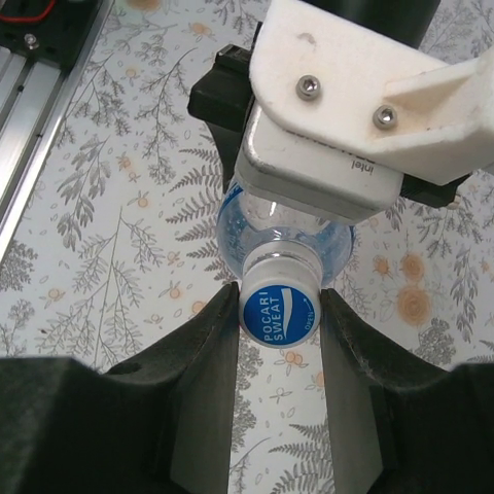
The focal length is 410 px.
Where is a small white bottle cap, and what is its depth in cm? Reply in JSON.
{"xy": [282, 272], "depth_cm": 13.6}
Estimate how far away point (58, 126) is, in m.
0.366
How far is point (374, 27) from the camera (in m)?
0.151
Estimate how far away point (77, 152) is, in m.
0.366
